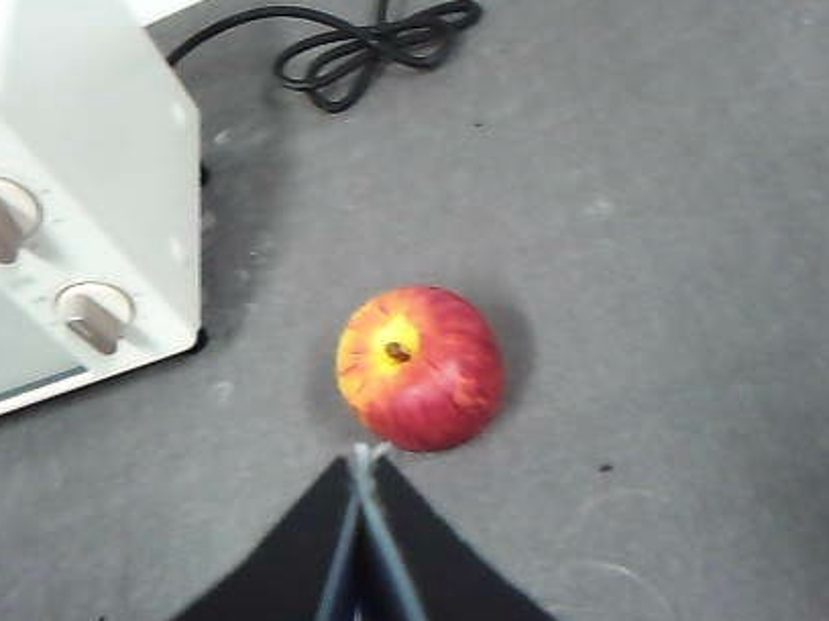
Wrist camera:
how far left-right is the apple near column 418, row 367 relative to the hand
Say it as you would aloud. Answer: twenty-four millimetres to the right
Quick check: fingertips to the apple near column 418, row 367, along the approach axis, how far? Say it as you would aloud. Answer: two hundred thirty-nine millimetres
